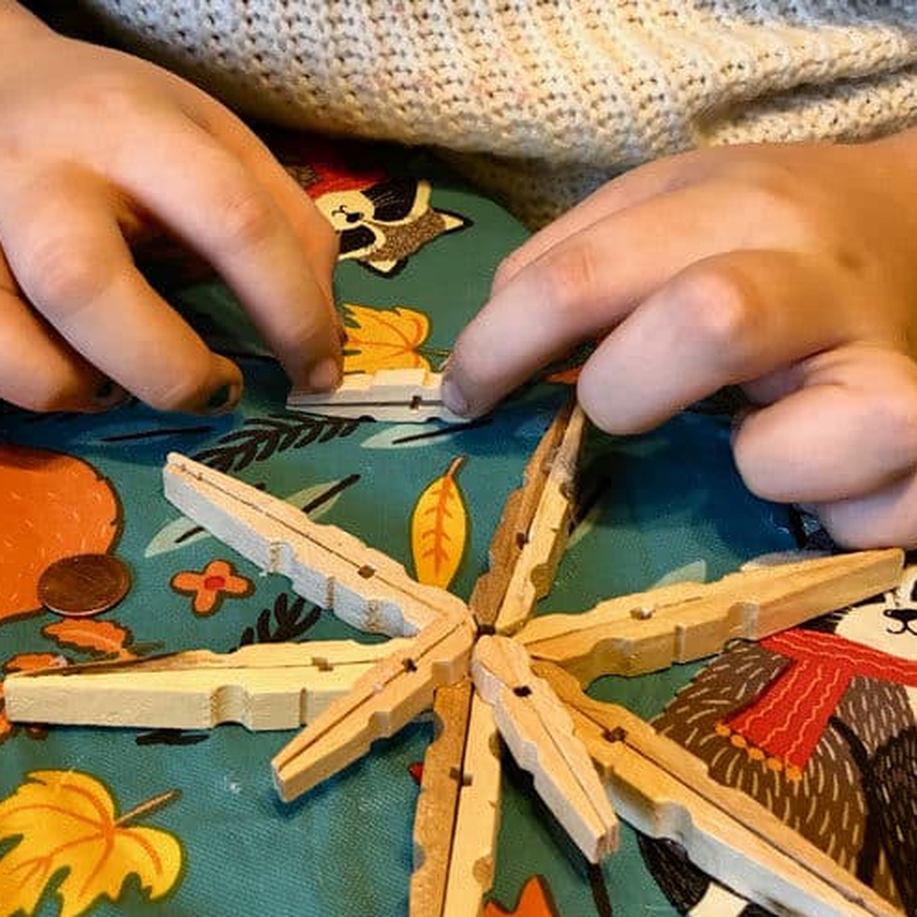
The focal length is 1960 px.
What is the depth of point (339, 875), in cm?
35.0
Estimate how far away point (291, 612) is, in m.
0.396
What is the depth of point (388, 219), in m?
0.516
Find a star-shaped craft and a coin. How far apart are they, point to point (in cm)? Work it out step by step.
Star-shaped craft: at (488, 706), depth ≈ 37.0 cm
Coin: at (84, 584), depth ≈ 39.9 cm
Offset across the image ≈ 8.5 cm
Depth offset = 39.9 − 37.0 = 2.9 cm
Total distance = √(offset across the image² + depth offset²) = √(8.5² + 2.9²) = 9.0 cm
